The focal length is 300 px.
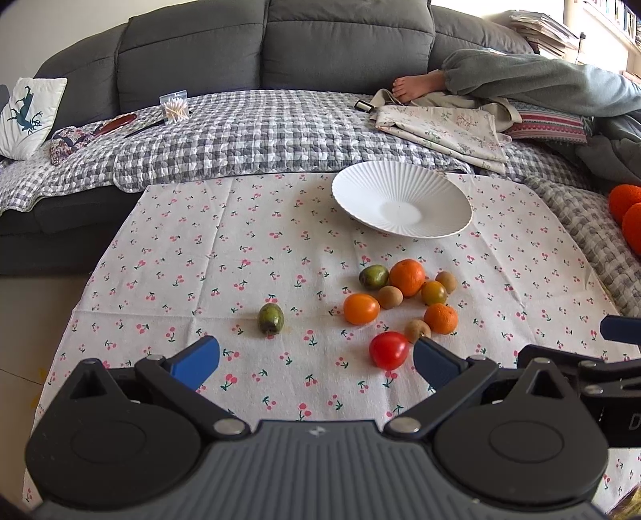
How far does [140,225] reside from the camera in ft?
1.416

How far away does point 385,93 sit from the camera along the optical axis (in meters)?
0.773

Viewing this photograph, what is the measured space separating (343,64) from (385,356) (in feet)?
3.042

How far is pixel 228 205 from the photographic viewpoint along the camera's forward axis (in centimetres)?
46.9

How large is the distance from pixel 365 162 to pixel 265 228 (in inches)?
8.40

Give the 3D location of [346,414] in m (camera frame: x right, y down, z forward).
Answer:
(0.027, 0.130, 0.243)

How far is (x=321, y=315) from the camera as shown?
12.56 inches

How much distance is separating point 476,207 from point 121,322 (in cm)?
58.2

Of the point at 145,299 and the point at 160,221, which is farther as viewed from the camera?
the point at 160,221

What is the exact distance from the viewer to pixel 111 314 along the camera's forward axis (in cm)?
30.9

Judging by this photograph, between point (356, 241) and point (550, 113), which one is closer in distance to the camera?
point (356, 241)

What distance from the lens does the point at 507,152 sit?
22.43 inches

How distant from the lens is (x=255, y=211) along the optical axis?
1.496ft

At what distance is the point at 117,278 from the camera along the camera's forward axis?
349 millimetres

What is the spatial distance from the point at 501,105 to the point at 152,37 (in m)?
1.202

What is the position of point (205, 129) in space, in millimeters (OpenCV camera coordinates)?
(-233, -295, 549)

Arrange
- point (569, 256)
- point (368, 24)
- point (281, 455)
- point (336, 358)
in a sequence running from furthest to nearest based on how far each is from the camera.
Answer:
point (368, 24), point (569, 256), point (336, 358), point (281, 455)

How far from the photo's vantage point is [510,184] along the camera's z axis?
0.509 metres

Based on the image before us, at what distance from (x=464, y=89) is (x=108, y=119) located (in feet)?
4.111

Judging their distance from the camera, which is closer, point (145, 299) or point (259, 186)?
point (145, 299)

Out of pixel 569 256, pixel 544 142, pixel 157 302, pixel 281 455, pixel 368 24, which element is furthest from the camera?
pixel 368 24

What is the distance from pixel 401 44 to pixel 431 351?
105.7cm

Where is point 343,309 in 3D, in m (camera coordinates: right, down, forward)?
(0.028, 0.042, 0.307)
